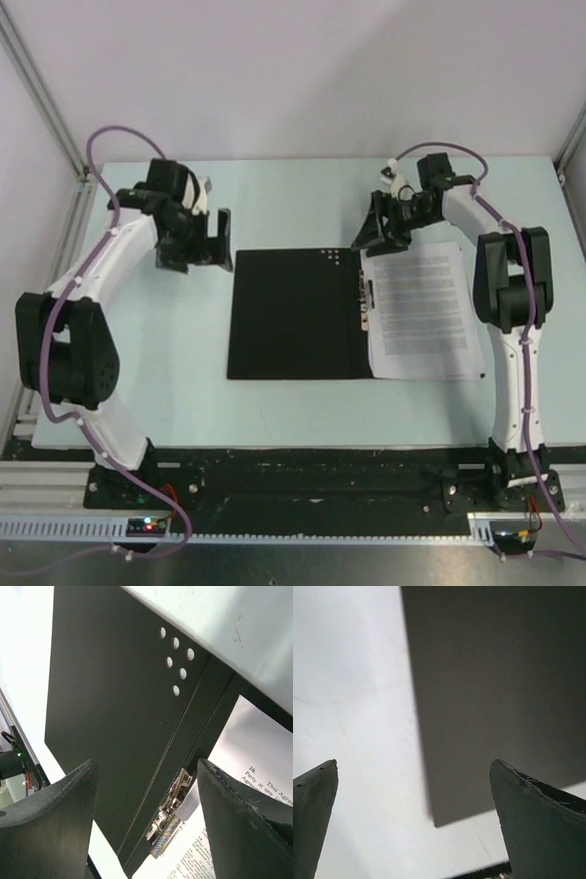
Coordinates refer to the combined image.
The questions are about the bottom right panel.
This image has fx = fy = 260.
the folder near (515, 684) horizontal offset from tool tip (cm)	right 11
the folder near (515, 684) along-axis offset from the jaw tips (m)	0.13
